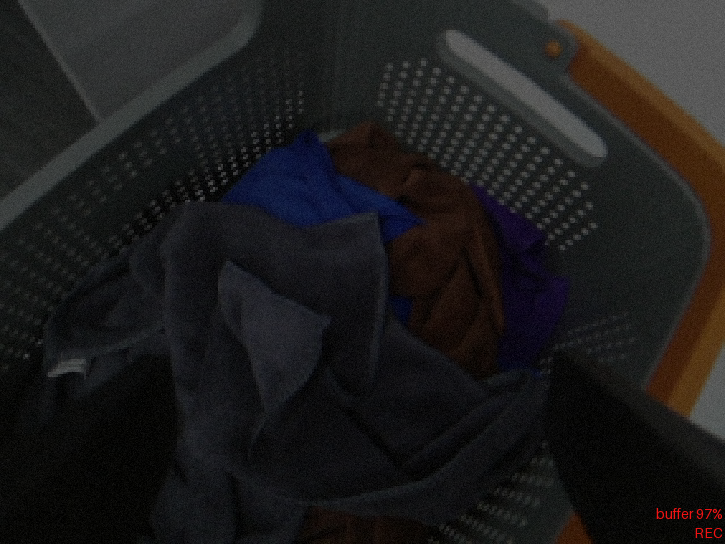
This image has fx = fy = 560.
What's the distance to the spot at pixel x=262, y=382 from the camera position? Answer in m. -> The depth is 0.283 meters.
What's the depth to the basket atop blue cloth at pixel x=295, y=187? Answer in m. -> The camera is 0.355 meters from the basket atop blue cloth at pixel x=295, y=187.
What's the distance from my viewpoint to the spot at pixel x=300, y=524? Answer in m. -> 0.292 meters.
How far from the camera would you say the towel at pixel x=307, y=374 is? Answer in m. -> It's roughly 0.255 meters from the lens.
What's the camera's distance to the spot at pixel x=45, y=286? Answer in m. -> It's roughly 0.306 meters from the lens.
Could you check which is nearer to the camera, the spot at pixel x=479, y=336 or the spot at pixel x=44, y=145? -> The spot at pixel x=479, y=336 is closer.
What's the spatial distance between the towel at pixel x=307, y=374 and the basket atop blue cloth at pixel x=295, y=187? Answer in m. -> 0.140 meters or so.
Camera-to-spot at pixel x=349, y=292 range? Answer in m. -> Close to 0.324 meters.
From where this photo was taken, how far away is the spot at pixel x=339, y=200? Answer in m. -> Somewhere near 0.356 meters.
